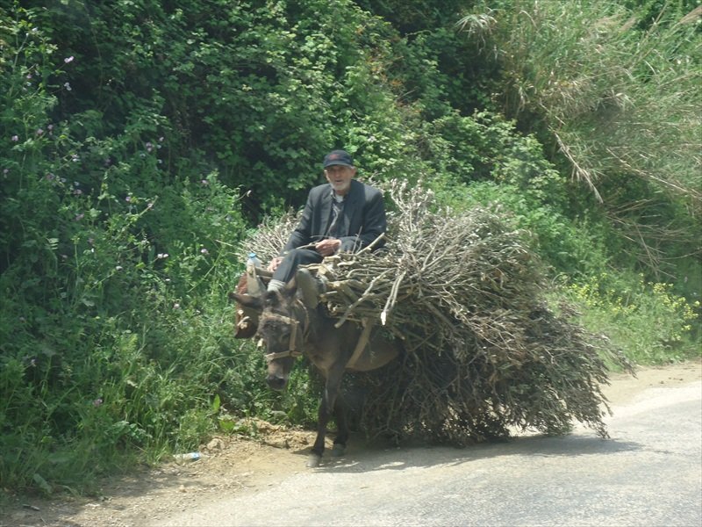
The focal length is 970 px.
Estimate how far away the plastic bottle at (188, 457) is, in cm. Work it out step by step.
Endpoints: (173, 456), (200, 456)
Real size ≈ 23.2 cm
Size in pixels = 200 − 173 = 27 px
Depth = focal length × real size ÷ size in pixels = 970 × 23.2 ÷ 27 = 833.5 cm
